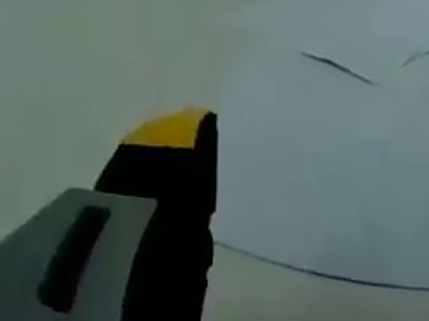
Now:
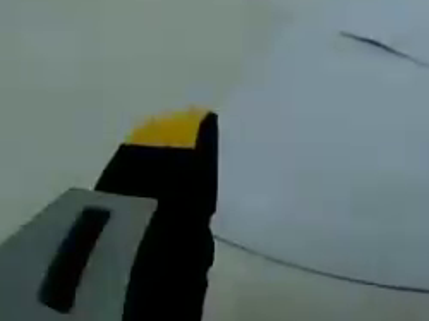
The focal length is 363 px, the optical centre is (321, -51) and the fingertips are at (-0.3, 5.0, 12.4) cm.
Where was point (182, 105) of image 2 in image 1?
[177, 108]
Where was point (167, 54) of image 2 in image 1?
[144, 67]
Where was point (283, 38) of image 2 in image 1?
[249, 56]
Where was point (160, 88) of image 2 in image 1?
[138, 98]
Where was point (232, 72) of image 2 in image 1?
[202, 85]
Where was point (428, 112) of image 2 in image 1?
[395, 126]
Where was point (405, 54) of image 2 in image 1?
[358, 74]
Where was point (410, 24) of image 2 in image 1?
[369, 46]
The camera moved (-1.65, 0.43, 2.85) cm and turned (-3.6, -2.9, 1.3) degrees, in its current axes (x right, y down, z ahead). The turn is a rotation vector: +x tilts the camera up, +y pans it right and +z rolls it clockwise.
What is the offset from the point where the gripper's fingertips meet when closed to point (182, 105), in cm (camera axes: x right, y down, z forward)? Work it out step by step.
Match in image 1: (177, 108)
Lens distortion: too large to triangulate
Depth ≈ 21.2 cm
Right of the camera ≈ -9.2 cm
Down from the camera ≈ 10.4 cm
Offset = (right, down, depth) - fingertips = (-9.2, 10.4, 21.2) - (-0.3, 5.0, 12.4) = (-8.9, 5.4, 8.8) cm
Would the fingertips close on that exact spot? no
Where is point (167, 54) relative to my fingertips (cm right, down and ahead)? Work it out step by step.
Match in image 1: (144, 67)
Lens distortion: too large to triangulate
Depth ≈ 27.0 cm
Right of the camera ≈ -12.7 cm
Down from the camera ≈ 8.6 cm
Offset = (right, down, depth) - fingertips = (-12.7, 8.6, 27.0) - (-0.3, 5.0, 12.4) = (-12.4, 3.6, 14.6) cm
Would the fingertips close on that exact spot? no
